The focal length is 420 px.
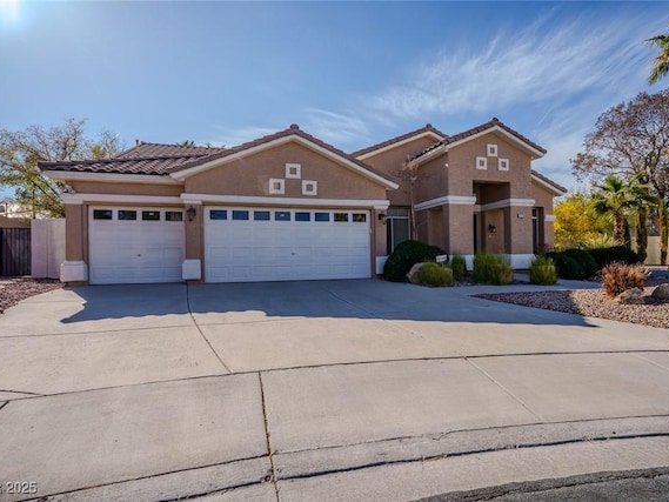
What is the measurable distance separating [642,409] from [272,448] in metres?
3.73

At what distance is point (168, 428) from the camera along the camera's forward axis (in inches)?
150

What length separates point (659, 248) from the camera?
27.8 meters

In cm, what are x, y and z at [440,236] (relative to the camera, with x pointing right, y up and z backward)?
(473, 63, -1858)

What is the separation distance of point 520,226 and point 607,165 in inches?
764

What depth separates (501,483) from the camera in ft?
10.0

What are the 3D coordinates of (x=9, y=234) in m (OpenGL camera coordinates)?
(-12.91, 0.66, -17.13)

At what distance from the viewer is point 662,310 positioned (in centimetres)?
875

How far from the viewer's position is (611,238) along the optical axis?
76.4ft

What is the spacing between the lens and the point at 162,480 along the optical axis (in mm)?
3082

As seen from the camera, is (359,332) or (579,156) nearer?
(359,332)

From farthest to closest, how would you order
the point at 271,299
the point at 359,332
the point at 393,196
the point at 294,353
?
1. the point at 393,196
2. the point at 271,299
3. the point at 359,332
4. the point at 294,353

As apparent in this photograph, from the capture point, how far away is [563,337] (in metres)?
6.77

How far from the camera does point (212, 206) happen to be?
13869mm

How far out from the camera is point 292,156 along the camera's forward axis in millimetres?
14581

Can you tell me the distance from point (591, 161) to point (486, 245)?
18637 millimetres

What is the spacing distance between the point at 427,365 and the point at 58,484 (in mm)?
3963

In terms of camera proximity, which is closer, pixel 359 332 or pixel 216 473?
pixel 216 473

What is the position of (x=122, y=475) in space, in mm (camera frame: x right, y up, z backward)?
(-1551, -1649, -3133)

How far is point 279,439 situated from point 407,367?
222 centimetres

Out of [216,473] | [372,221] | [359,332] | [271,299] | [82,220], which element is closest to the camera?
[216,473]

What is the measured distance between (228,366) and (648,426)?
4560 millimetres
